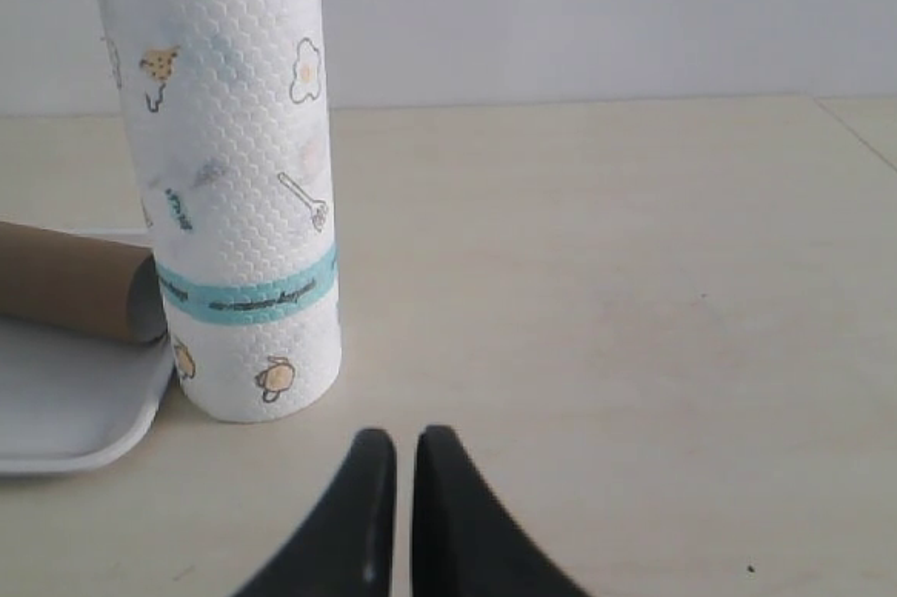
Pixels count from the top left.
Prompt: how far till the fingertips are even with the paper towel roll near x=210, y=22
1: 17.7 centimetres
2: 10.6 centimetres
Response: 1

Prompt: For alignment with the paper towel roll near x=210, y=22, what lateral step should the arm take?
1: 6.7 centimetres to the left
2: 6.7 centimetres to the right
Response: 1

Prompt: If I want the jaws centered on the paper towel roll near x=210, y=22 vertically in the wrist view, how far up or down do I go?
1: 6.3 centimetres down
2: 6.3 centimetres up
Response: 2

